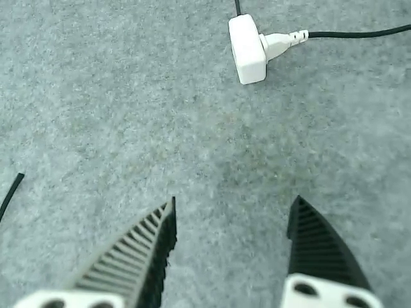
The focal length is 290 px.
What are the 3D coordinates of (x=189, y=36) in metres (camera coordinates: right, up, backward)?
(-0.013, 0.106, -0.262)

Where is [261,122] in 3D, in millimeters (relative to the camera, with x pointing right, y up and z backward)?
(45, 25, -228)

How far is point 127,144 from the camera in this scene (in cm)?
24.1

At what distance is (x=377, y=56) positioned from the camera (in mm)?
227

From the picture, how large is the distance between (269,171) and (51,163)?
18.1cm

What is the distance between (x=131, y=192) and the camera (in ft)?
0.749

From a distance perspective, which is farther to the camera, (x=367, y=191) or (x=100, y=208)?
(x=100, y=208)

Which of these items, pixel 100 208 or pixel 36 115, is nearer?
pixel 100 208

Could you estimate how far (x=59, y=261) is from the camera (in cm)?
22.2

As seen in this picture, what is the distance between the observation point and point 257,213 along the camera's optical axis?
208mm

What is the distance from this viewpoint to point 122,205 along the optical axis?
8.92 inches

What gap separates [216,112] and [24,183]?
172 mm

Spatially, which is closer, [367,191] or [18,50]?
[367,191]

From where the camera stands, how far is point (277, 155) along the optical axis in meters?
0.218

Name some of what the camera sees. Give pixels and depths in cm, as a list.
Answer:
- white plug [280,43]: 21.8 cm
- white outlet socket [247,48]: 21.9 cm

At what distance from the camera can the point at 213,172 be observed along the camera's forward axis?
22.2 cm

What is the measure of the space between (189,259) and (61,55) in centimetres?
22.3

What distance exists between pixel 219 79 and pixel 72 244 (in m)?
0.176
